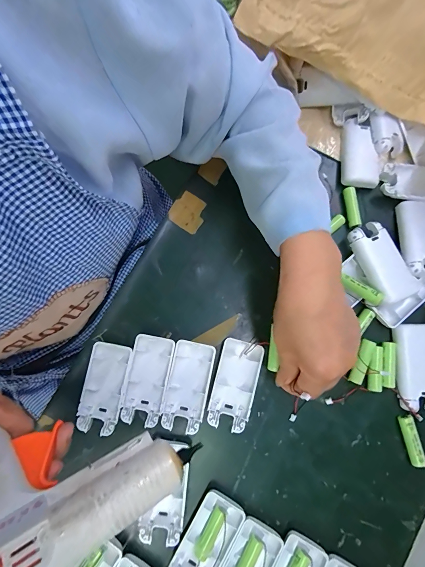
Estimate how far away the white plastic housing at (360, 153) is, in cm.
36.5
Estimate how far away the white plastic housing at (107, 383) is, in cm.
32.6
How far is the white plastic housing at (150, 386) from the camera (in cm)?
32.6
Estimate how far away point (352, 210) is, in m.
0.35
